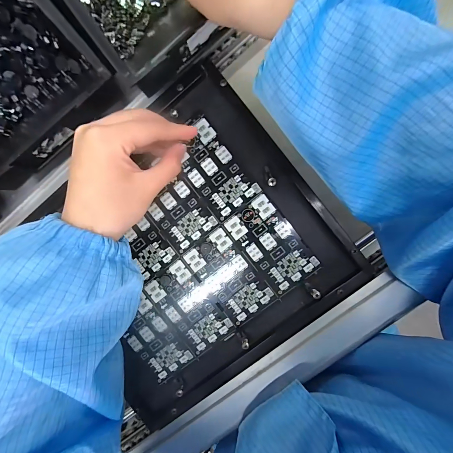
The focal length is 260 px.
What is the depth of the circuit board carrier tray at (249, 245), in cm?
28.0
